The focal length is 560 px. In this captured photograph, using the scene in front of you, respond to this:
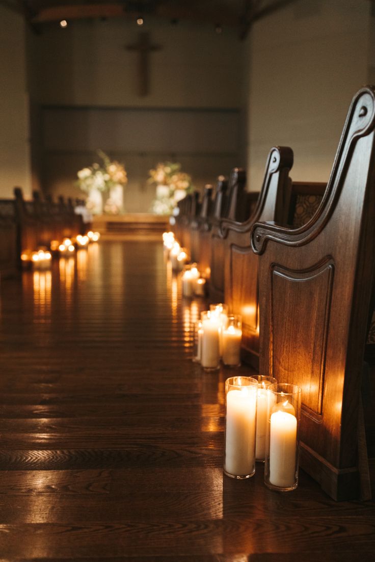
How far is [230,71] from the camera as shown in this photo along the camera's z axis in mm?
16685

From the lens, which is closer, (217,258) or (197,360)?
(197,360)

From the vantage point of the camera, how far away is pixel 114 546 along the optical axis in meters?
1.33

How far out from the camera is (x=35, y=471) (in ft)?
5.63

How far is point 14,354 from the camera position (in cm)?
317

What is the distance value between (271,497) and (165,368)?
4.53ft

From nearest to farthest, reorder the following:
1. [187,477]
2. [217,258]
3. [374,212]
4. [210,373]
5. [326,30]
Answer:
[374,212] < [187,477] < [210,373] < [217,258] < [326,30]

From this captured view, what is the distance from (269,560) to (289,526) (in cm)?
16

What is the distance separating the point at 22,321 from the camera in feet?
13.4

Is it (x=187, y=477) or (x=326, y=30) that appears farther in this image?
(x=326, y=30)

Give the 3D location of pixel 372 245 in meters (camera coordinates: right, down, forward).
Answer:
(0.48, -0.09, 1.44)

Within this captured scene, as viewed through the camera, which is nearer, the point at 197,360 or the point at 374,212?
the point at 374,212

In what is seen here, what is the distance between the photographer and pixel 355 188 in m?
1.43

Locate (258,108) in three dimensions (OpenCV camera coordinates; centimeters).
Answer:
(189, -464, 1499)

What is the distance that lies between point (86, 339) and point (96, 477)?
195 centimetres

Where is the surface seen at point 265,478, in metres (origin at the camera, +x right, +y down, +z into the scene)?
(0.23, 0.58, 1.63)

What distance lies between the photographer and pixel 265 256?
205 cm

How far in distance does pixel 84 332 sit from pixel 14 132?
13073mm

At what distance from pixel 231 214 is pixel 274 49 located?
12176 millimetres

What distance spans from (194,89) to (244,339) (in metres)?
15.0

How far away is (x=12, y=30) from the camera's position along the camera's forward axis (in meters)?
14.9

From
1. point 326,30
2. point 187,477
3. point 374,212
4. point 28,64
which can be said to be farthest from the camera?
point 28,64

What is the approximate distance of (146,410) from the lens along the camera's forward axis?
7.43 ft
